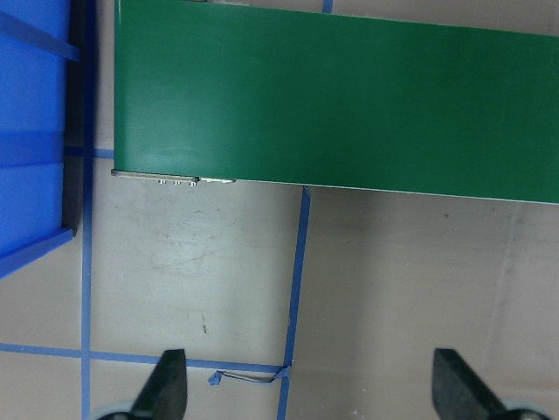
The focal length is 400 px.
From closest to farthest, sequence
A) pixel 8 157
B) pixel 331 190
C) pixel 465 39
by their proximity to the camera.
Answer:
pixel 8 157 < pixel 465 39 < pixel 331 190

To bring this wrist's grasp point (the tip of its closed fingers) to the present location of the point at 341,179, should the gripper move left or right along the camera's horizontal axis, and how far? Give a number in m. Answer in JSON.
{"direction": "right", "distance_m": 0.043}

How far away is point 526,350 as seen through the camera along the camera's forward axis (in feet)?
1.61

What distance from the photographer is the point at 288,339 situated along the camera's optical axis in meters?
0.48

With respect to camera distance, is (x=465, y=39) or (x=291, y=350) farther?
(x=291, y=350)

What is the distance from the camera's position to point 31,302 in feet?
1.53

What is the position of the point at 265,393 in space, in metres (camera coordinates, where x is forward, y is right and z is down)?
(0.495, -0.019, 0.222)

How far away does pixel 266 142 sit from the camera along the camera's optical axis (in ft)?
1.21

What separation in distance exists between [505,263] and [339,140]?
26.2 cm

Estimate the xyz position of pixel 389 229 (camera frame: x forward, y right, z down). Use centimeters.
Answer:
(46.0, 12.3, 2.0)

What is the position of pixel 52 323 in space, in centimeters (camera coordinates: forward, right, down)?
(47.2, -26.8, 13.0)

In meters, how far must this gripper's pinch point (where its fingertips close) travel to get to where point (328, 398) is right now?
0.38

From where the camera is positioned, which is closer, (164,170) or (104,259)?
(164,170)

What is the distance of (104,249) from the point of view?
18.02 inches

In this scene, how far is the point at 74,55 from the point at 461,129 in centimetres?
38.1

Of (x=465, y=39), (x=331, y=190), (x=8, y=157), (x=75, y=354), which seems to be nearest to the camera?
(x=8, y=157)

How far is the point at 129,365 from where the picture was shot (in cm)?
48.5

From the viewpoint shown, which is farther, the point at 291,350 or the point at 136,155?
the point at 291,350

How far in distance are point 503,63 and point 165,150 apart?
31.3 cm

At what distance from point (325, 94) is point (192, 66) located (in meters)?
0.12

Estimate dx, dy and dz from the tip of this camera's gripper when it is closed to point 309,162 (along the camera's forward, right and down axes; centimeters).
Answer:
(21.2, 1.3, -10.3)

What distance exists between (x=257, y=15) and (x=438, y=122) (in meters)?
0.19

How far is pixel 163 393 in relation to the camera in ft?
0.39

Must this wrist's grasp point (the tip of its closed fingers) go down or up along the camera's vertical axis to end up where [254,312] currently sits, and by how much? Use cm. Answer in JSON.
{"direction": "down", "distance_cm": 6.1}

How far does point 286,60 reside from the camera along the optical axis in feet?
1.17

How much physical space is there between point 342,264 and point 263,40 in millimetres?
254

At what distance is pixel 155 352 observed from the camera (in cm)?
48.3
